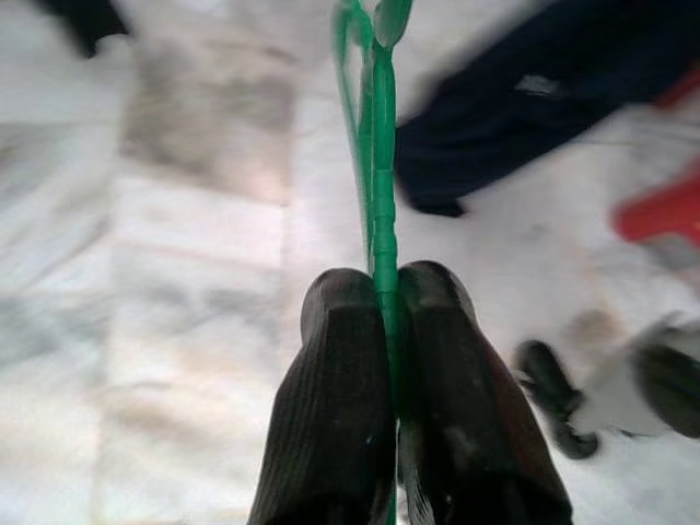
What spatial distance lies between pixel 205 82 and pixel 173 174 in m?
0.19

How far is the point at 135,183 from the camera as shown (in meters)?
0.79

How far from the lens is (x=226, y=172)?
792 mm

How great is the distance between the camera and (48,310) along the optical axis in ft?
2.36

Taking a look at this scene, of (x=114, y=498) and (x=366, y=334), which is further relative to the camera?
(x=114, y=498)

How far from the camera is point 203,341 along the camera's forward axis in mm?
713

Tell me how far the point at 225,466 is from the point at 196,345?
191mm

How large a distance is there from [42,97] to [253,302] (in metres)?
0.57

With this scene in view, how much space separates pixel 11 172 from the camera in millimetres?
798

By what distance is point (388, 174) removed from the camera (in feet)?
0.31

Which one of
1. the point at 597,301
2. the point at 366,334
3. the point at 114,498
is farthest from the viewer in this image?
the point at 597,301

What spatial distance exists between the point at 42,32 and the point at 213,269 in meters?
0.58

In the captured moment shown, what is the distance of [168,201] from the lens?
0.78 meters

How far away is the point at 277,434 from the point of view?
6.0cm

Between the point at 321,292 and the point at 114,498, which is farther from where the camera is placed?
the point at 114,498

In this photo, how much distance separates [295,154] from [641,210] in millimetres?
624

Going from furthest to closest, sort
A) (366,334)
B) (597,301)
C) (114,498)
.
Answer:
(597,301) → (114,498) → (366,334)

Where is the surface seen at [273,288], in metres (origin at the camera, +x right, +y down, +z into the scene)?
(-0.135, 0.044, 0.738)

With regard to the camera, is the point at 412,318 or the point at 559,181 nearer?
the point at 412,318

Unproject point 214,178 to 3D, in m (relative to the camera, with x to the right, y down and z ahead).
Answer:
(-0.250, -0.149, 0.790)

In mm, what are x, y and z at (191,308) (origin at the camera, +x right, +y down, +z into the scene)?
(-267, 77, 723)

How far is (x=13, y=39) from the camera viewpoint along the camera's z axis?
836 mm

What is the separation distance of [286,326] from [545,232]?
0.50 meters
